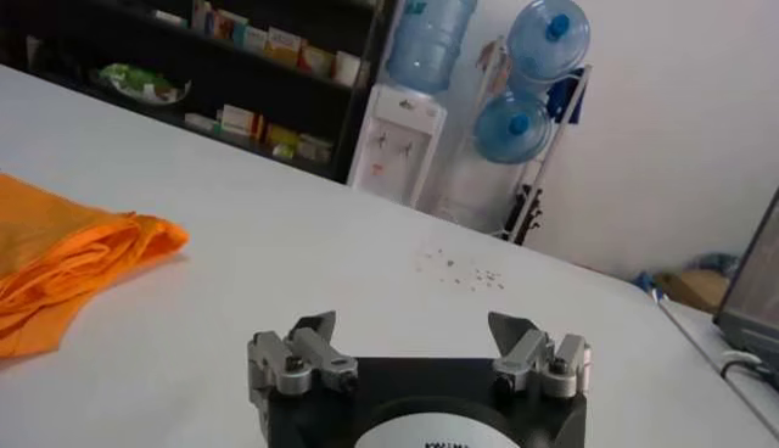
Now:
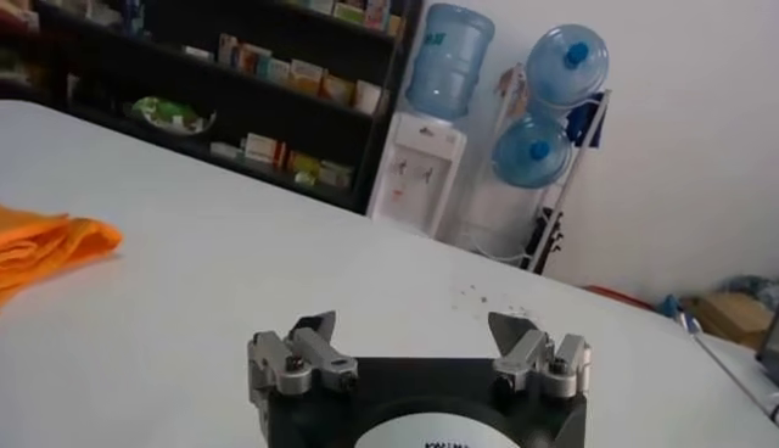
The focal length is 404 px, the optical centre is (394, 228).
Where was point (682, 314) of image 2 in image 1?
[653, 290]
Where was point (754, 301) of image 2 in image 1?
[721, 277]
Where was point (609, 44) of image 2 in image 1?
[590, 19]
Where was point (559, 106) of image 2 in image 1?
[540, 81]
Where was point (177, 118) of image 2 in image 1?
[148, 87]
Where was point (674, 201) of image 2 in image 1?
[651, 179]
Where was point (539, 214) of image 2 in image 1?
[519, 191]
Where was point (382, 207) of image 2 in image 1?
[362, 182]
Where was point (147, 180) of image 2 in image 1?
[104, 140]
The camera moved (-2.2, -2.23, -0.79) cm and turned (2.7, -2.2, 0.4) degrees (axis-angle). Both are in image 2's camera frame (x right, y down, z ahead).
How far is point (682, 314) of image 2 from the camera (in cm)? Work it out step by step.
In image 1: (653, 290)
Lens distortion: small
Corrected for the turn = (653, 290) rotated by (-2.7, 2.2, -0.4) degrees = (678, 310)
Disparity in x = 678 - 682 = -4 px, too small to triangulate
Estimated depth: about 169.2 cm
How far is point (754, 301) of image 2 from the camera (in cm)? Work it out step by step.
In image 1: (721, 277)
Lens distortion: small
Corrected for the turn = (721, 277) rotated by (-2.7, 2.2, -0.4) degrees = (750, 296)
Disparity in y = 296 - 301 = -5 px, too small to triangulate
Estimated depth: about 175.5 cm
